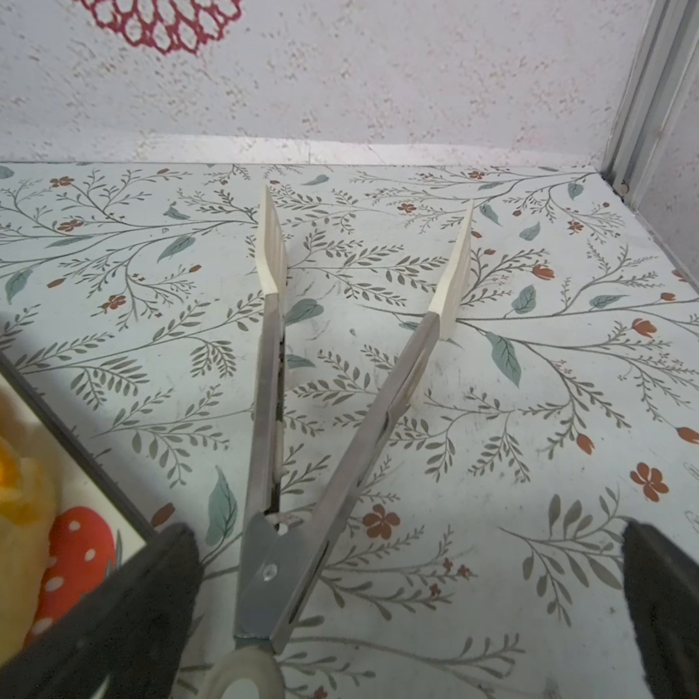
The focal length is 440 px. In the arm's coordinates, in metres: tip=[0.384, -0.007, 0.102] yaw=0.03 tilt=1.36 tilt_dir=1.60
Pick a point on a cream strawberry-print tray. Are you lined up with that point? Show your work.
Cream strawberry-print tray: pixel (101, 532)
Going straight down, the gripper lands at: (402, 674)
Offset right in the image ≈ -0.118 m
Offset up in the image ≈ 0.039 m
Image right, in the arm's axes = (cos(yaw), sin(yaw)) = (cos(0.03), sin(0.03)) = (1.000, 0.030)
Image up, in the arm's axes = (-sin(yaw), cos(yaw)) = (-0.030, 1.000)
Move = offset right × image right + offset up × image up = -0.118 × (1.000, 0.030) + 0.039 × (-0.030, 1.000) = (-0.119, 0.035) m
Target = tip + move = (0.384, -0.007) + (-0.119, 0.035) = (0.265, 0.028) m
Distance to move = √((-0.119)² + 0.035²) = 0.124 m
Lined up (within 0.02 m)? 0.124 ≥ 0.02, so no
